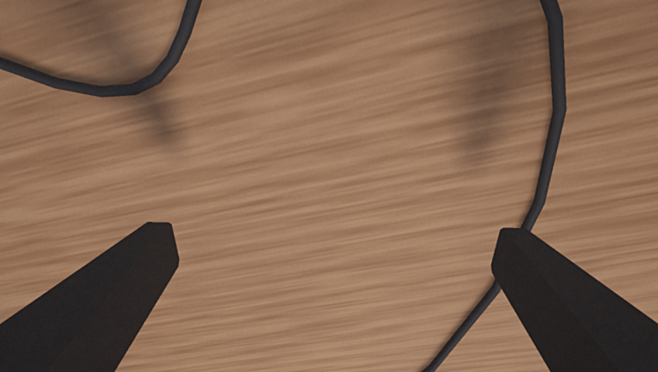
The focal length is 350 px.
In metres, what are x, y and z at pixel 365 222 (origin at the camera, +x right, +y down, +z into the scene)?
(0.014, 0.014, 0.137)

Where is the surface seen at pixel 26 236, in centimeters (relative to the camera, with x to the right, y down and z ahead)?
(-12.7, 2.1, 14.8)

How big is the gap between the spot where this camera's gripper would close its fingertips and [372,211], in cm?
3.2

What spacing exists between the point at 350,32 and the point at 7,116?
0.122 m

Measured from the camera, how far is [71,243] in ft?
0.488

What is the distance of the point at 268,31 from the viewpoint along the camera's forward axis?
0.106 metres

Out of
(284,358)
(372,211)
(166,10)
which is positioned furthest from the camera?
(284,358)

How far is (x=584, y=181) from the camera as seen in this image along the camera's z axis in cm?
12.4

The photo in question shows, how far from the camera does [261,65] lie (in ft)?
0.363

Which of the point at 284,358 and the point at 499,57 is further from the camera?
the point at 284,358

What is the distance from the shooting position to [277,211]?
136 millimetres

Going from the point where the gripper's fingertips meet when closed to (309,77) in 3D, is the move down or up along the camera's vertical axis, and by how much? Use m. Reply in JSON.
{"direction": "up", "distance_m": 0.052}

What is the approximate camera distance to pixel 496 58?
0.107 metres

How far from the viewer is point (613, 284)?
0.476 ft

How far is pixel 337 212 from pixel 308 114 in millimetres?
40

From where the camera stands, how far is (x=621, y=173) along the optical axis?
12.2 centimetres

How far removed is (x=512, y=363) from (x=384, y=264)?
0.289ft

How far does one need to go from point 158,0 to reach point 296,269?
107mm

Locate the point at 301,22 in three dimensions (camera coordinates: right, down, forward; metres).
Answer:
(-0.008, -0.049, 0.104)

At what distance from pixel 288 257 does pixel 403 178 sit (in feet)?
0.190

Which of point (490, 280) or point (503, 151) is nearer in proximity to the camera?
point (503, 151)

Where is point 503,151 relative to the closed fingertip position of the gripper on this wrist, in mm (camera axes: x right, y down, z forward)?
(58, -30, 13)

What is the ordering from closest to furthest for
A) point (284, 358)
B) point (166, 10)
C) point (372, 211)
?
point (166, 10), point (372, 211), point (284, 358)

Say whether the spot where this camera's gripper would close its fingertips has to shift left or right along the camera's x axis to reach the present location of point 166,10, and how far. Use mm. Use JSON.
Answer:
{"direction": "left", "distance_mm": 50}

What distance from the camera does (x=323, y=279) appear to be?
0.496ft

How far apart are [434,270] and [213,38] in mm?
119
